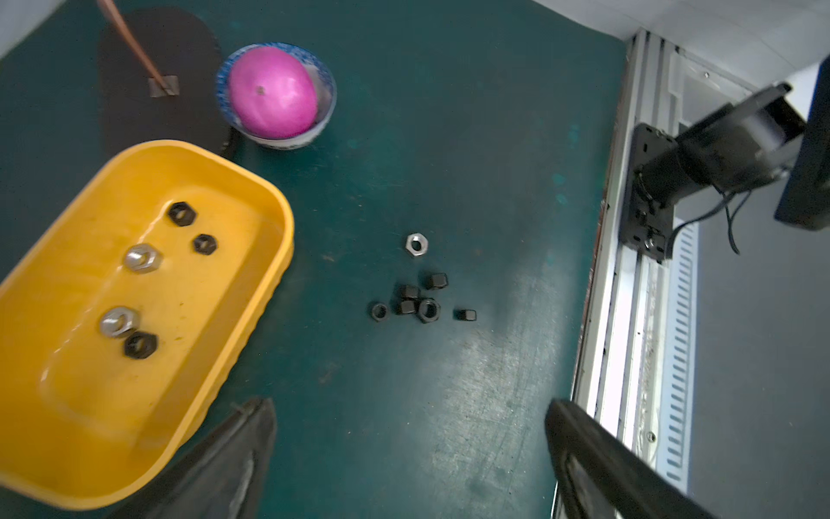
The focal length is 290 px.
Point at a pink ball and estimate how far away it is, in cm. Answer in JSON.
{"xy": [272, 92], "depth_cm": 27.0}
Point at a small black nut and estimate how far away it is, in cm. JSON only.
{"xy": [205, 244], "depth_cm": 29.4}
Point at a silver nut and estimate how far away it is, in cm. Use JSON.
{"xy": [142, 258], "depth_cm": 27.8}
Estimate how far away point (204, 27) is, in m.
0.342
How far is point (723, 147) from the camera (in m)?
0.307
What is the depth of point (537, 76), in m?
0.444
